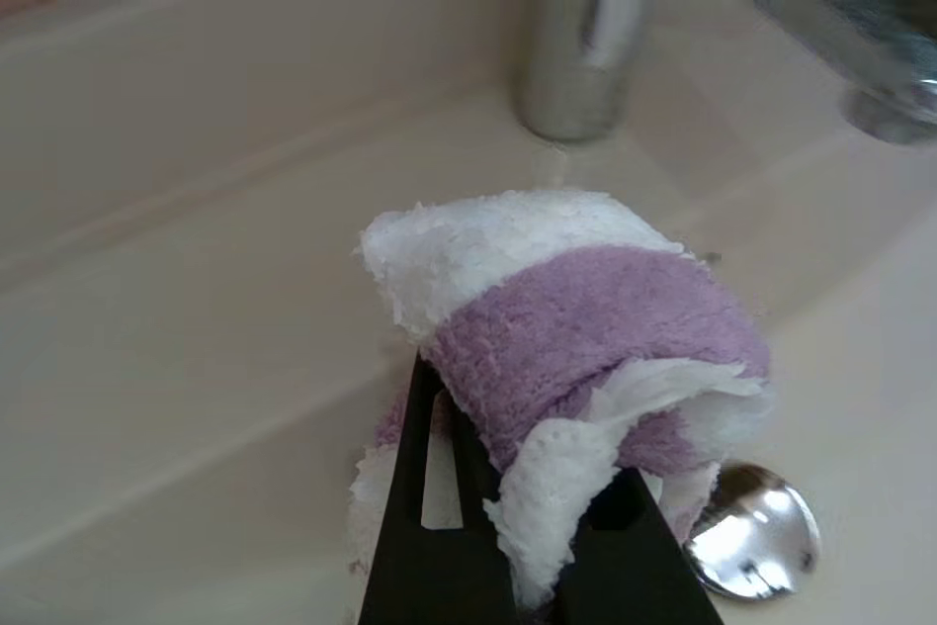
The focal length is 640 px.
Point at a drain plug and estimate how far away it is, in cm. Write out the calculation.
Location: (753, 533)
Endpoints: (729, 598), (786, 480)
Apparent size = √((786 − 729)² + (598 − 480)²) = 131 px
True size ≈ 6.6 cm
Depth = focal length × true size / apparent size = 640 × 6.6 / 131 = 32.2 cm
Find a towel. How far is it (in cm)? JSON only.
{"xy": [575, 326], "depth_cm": 8.6}
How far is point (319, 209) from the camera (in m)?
0.289
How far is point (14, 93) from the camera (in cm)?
23.5
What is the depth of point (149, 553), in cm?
25.6
